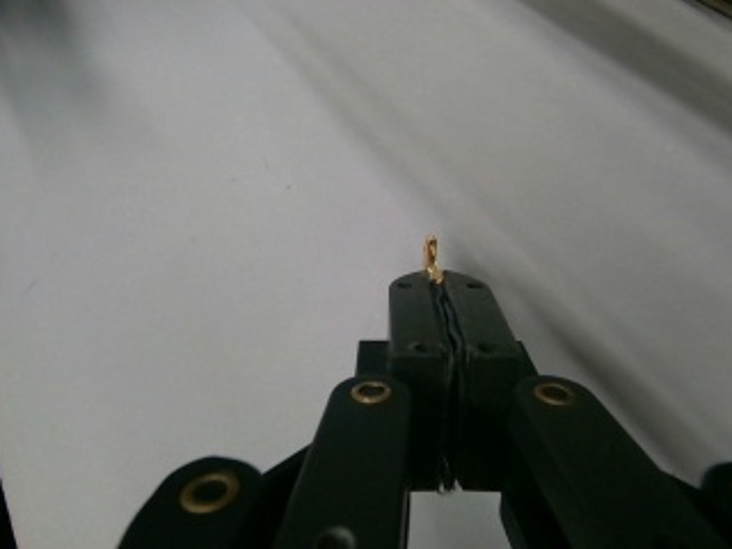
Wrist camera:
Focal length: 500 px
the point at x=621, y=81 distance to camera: 0.140 m.
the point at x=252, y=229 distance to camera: 0.167 m.
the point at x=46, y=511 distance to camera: 0.156 m.
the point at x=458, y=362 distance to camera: 0.078 m.
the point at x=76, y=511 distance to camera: 0.152 m.
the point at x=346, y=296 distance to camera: 0.147 m.
